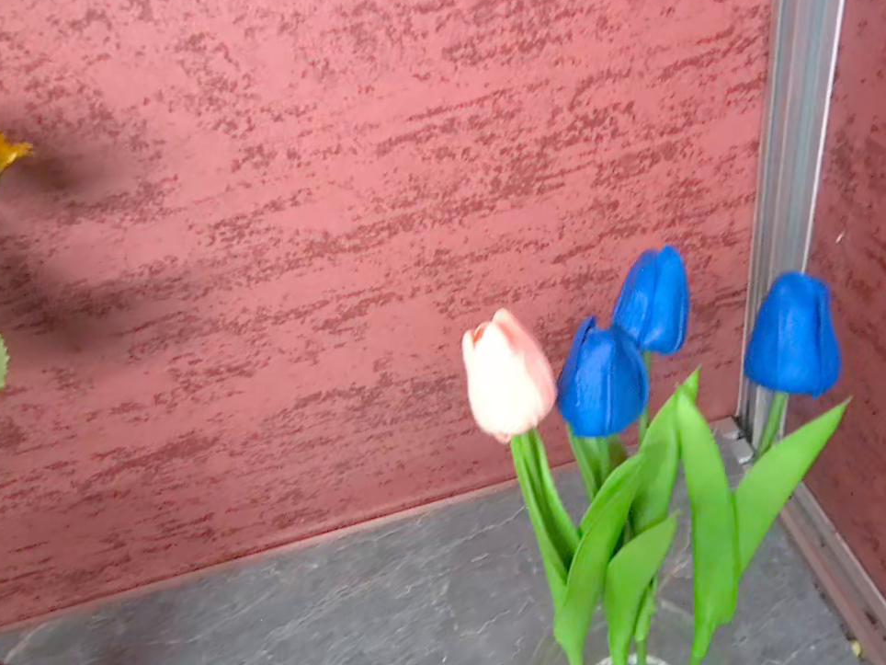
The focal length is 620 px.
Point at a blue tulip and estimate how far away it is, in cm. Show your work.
Position in the image: (603, 382)
Edge pixels: (563, 368), (647, 401)
Size in pixels = sqrt((647 - 563)^2 + (401 - 368)^2) = 90 px
True size: about 3.8 cm
Depth = focal length * true size / size in pixels = 620 * 3.8 / 90 = 26.2 cm
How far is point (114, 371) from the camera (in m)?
0.469
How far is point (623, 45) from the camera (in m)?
0.406
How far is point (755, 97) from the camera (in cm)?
44.6
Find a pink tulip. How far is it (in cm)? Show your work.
Position in the image: (511, 390)
Edge pixels: (476, 328), (533, 428)
Size in pixels = sqrt((533 - 476)^2 + (428 - 328)^2) = 115 px
True size: about 4.2 cm
Depth = focal length * true size / size in pixels = 620 * 4.2 / 115 = 22.6 cm
